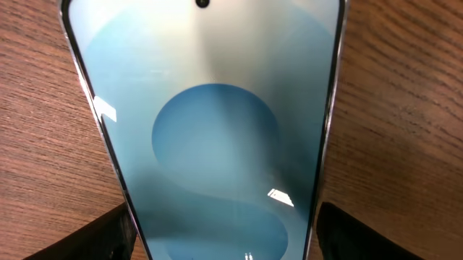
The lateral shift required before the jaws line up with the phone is 0.6 centimetres left.
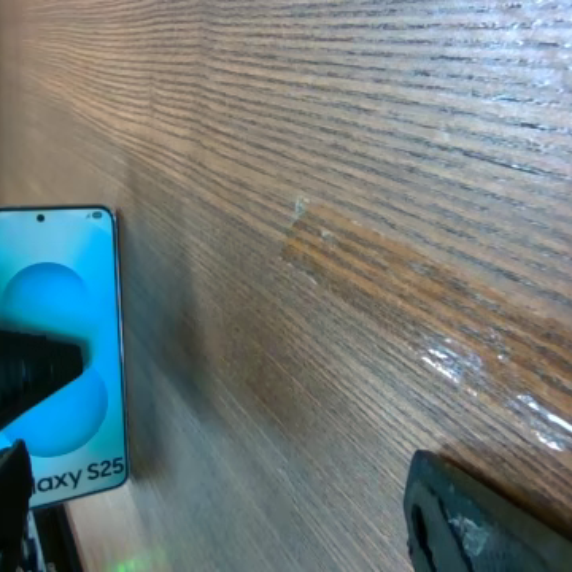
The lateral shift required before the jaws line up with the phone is 8.2 centimetres left.
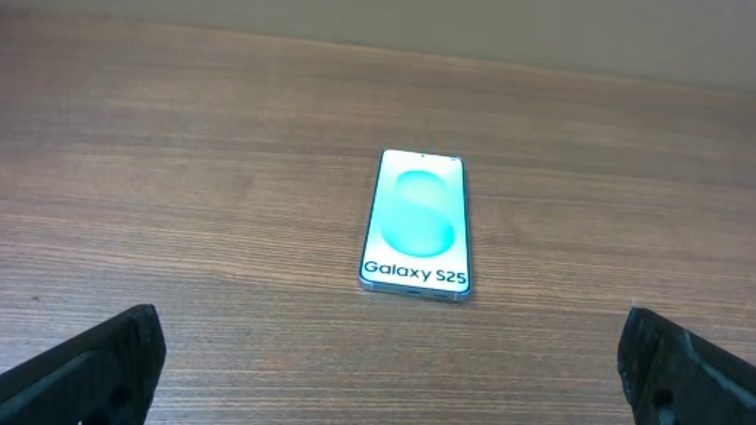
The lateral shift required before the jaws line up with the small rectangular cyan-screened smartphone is 1.2 centimetres right.
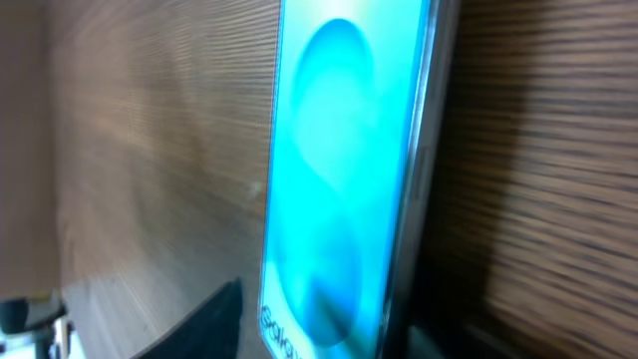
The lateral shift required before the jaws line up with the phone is 1.3 centimetres right.
